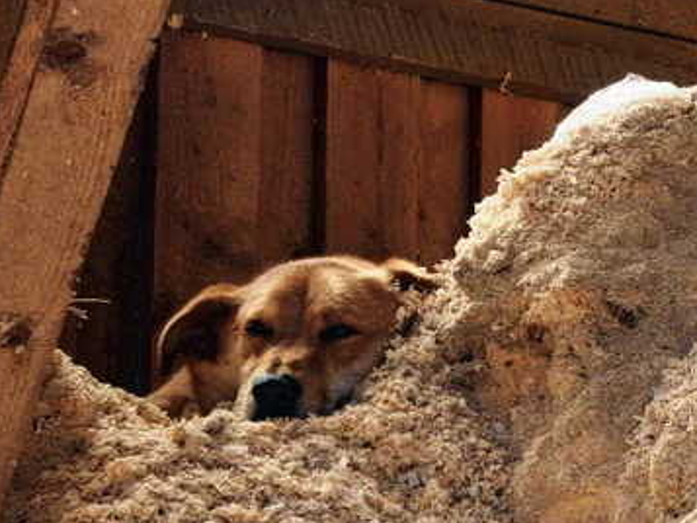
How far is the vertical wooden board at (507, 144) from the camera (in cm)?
505.1
